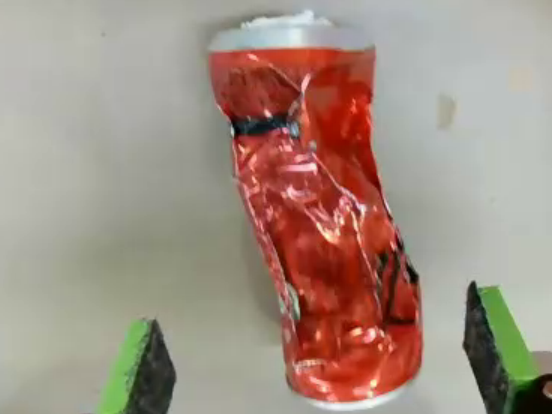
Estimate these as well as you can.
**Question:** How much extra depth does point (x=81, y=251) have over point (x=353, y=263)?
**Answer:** 34 millimetres

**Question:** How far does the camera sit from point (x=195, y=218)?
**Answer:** 203 millimetres

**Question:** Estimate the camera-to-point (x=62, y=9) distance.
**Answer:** 178 millimetres

